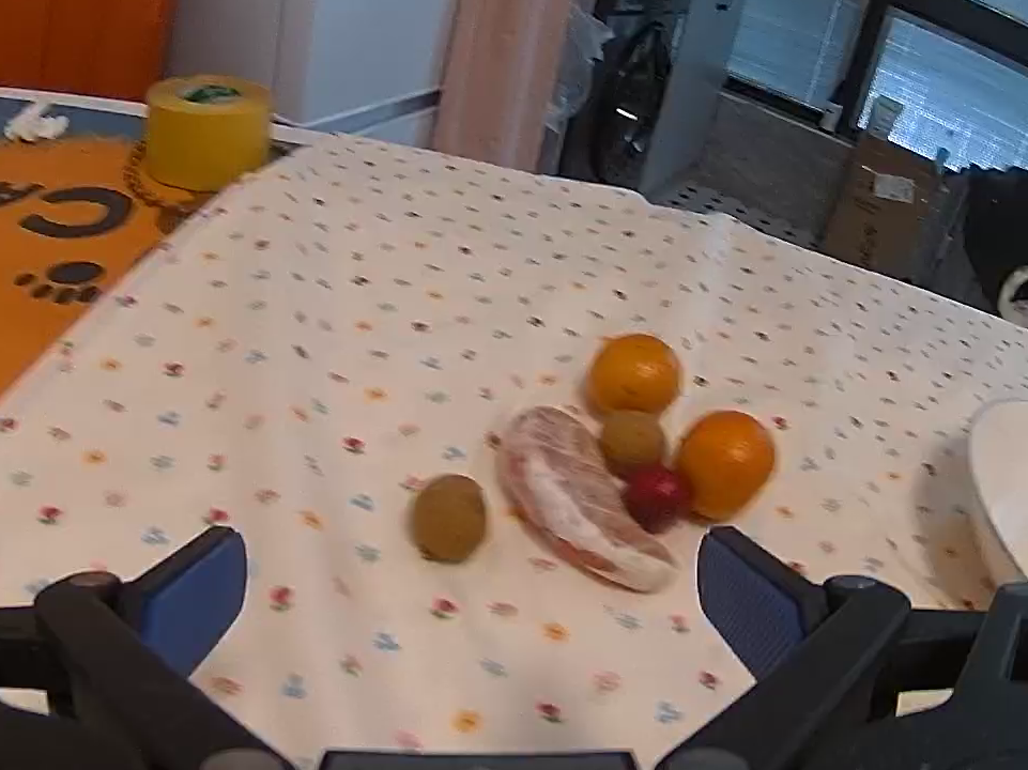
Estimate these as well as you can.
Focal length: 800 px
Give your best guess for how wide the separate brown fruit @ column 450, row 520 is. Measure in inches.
0.9 inches
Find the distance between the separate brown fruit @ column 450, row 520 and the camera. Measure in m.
0.246 meters
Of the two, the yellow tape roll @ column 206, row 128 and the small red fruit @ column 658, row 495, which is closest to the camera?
The small red fruit
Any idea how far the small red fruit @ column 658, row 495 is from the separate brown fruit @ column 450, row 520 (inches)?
3.1 inches
